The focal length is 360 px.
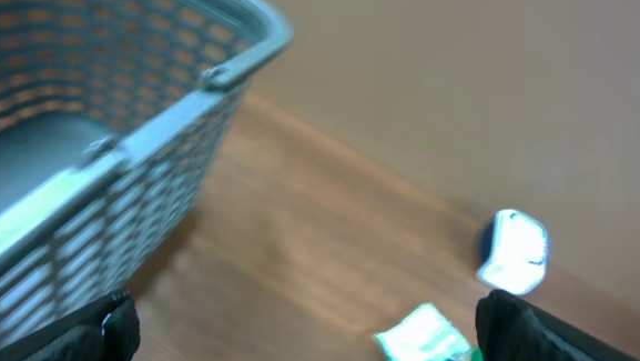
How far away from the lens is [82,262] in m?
0.22

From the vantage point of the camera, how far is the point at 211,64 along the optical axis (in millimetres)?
401

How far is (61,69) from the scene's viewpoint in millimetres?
439

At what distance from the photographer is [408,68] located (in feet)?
2.08

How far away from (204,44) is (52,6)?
18.0 cm

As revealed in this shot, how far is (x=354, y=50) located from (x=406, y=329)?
466 millimetres

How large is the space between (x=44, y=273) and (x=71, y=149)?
0.34 meters

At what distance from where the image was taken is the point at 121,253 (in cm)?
28.8

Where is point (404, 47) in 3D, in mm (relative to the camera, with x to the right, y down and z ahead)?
(144, -228, 617)

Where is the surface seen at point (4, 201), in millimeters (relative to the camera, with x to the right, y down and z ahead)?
(-339, 23, 375)

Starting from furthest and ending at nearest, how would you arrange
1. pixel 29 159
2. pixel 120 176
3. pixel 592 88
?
1. pixel 592 88
2. pixel 29 159
3. pixel 120 176

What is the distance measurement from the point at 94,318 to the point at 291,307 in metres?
0.40

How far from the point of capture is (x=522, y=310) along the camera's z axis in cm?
8.2

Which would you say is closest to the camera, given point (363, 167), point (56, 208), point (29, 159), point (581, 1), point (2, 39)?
point (56, 208)

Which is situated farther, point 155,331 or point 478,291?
point 478,291

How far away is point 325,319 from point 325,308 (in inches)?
0.61

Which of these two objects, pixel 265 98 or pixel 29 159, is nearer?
pixel 29 159

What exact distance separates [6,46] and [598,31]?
75.8cm

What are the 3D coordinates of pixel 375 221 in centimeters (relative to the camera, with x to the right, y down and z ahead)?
(9.6, 7.2, 63.1)

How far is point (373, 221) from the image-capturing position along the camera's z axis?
2.061ft

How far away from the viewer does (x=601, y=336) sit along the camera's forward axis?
65.8cm

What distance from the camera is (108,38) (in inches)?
16.50
